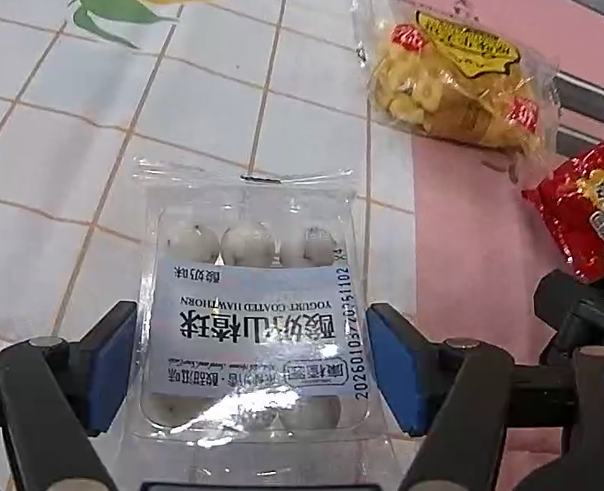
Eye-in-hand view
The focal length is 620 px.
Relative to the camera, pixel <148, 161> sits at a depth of 224 mm.
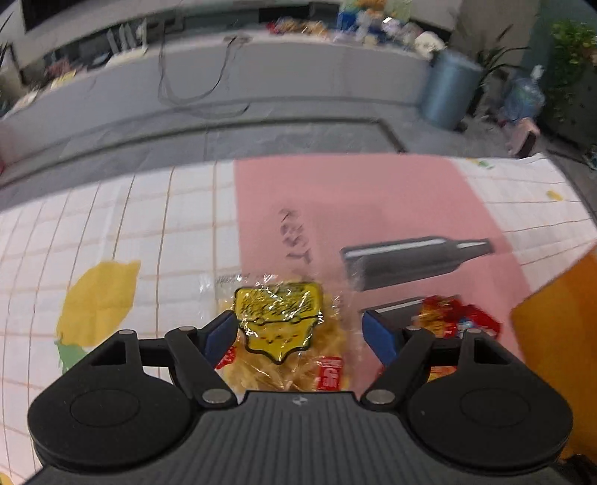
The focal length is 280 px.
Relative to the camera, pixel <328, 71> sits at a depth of 1084 mm.
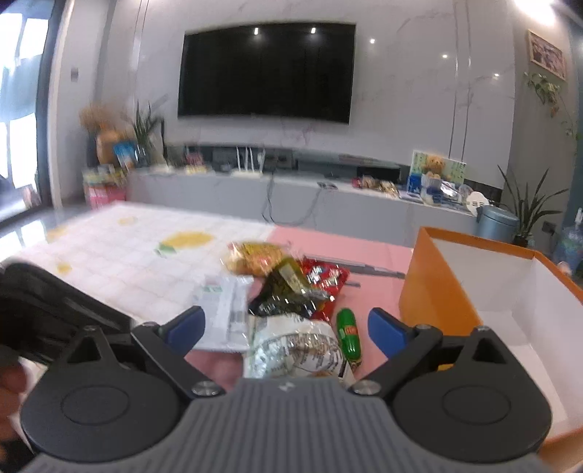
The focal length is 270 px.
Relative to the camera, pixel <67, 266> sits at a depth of 360 mm.
